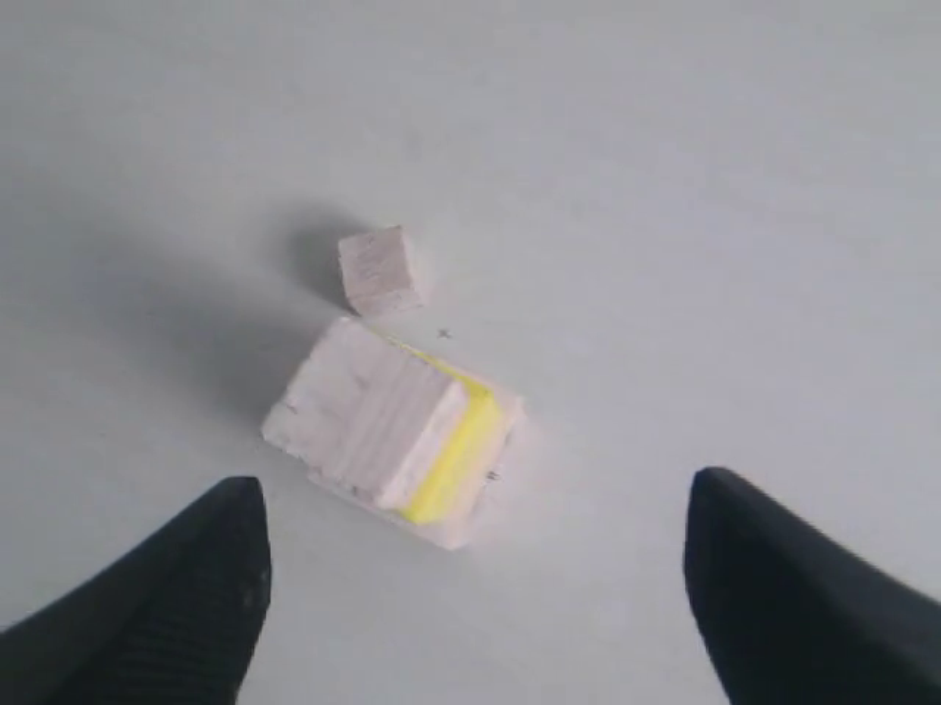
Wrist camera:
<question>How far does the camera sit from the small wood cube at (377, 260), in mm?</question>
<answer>approx. 420 millimeters</answer>
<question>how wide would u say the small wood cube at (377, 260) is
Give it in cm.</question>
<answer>approx. 4.3 centimeters</answer>
